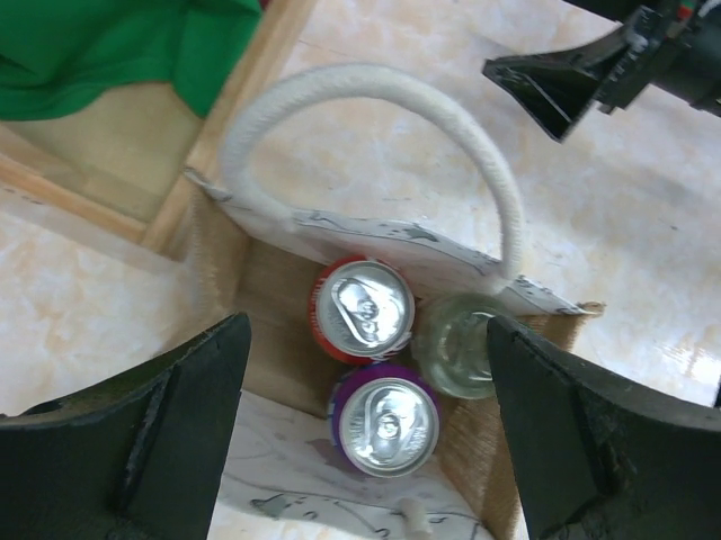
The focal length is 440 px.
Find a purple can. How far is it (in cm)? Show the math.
Position in the image: (384, 422)
Edges: (374, 365), (393, 476)
Size in pixels = √((393 − 374)² + (476 − 365)²) = 113 px
Physical size ≈ 6.1 cm
Distance = focal length × physical size / size in pixels = 440 × 6.1 / 113 = 23.8 cm
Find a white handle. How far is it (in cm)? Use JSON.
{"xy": [327, 83], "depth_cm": 12.7}
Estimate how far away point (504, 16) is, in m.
0.410
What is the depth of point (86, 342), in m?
0.336
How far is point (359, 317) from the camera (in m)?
0.246
